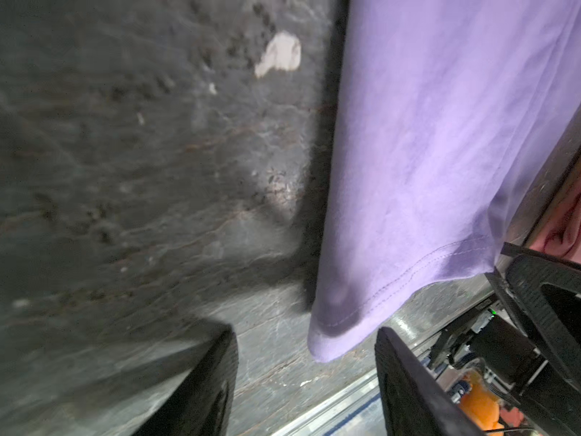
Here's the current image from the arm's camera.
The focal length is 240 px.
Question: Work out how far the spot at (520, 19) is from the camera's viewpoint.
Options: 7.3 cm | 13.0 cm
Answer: 7.3 cm

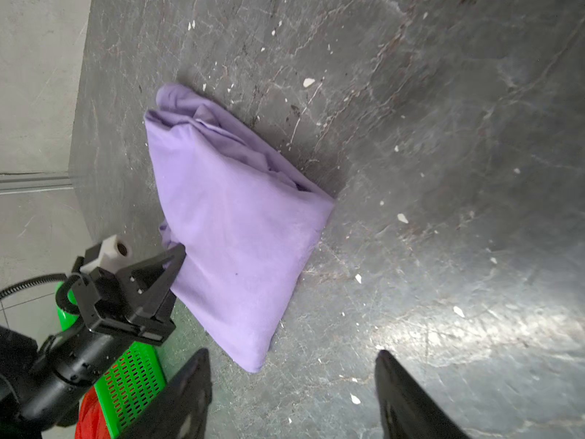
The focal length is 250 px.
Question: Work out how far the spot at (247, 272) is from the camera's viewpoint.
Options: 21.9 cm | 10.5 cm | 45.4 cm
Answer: 21.9 cm

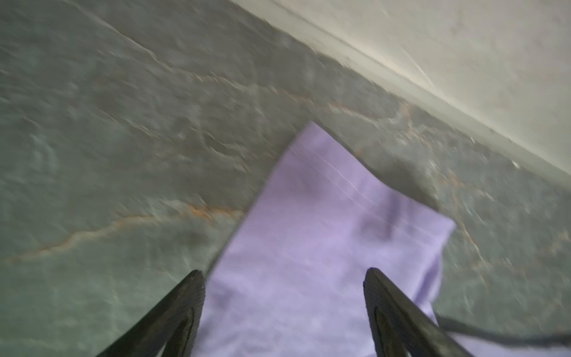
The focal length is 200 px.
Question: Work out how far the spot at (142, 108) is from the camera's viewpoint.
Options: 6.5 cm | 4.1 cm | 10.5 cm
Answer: 10.5 cm

